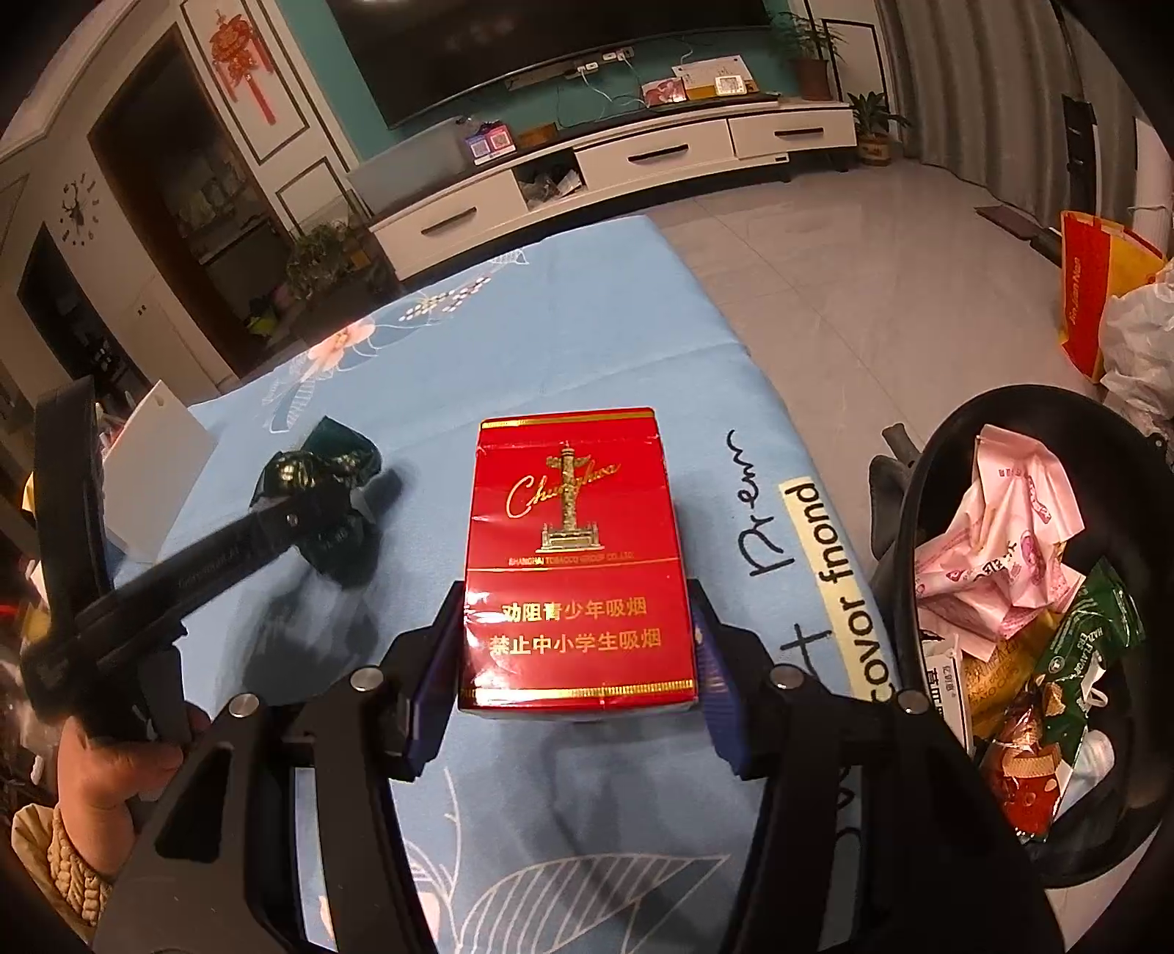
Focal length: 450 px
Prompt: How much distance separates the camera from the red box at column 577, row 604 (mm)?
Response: around 105 millimeters

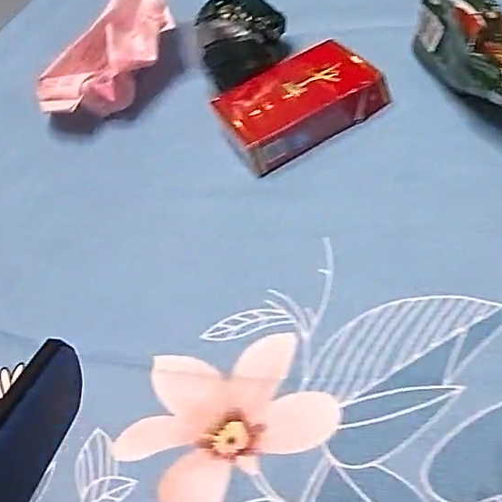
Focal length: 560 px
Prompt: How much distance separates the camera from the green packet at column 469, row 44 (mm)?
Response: around 277 millimeters

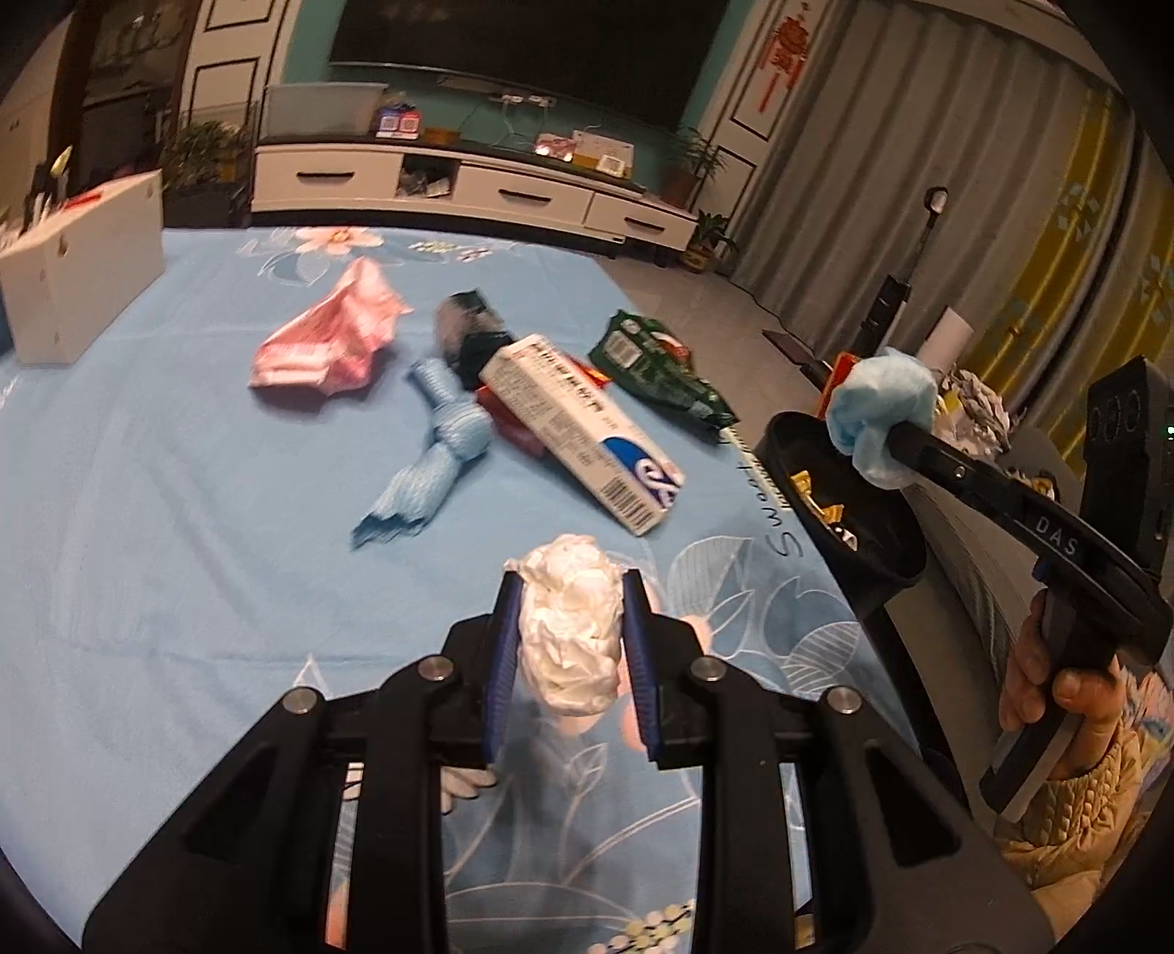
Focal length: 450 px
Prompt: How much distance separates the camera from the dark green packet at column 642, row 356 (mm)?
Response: around 351 millimeters

